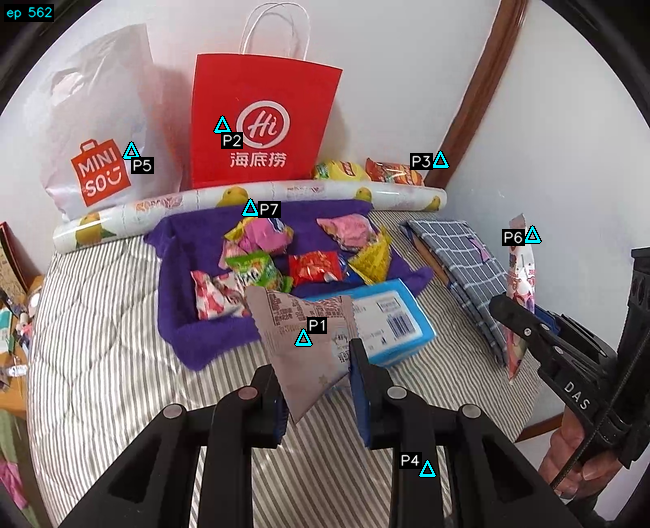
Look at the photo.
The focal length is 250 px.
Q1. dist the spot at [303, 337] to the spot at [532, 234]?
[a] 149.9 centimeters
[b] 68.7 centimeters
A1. b

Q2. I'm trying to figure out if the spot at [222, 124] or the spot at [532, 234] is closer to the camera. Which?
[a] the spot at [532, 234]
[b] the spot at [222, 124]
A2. b

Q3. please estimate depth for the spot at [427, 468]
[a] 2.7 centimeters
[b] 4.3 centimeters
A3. b

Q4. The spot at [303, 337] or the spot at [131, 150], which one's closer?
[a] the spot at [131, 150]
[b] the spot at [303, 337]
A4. b

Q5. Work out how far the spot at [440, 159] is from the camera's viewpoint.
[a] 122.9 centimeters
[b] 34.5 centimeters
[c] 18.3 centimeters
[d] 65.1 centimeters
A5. d

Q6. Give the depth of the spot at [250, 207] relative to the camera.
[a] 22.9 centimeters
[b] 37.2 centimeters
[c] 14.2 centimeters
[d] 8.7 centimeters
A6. b

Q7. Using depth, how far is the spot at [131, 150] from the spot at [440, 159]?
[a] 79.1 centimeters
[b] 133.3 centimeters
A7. a

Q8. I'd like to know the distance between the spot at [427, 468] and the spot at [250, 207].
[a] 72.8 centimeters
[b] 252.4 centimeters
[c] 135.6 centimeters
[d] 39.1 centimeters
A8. d

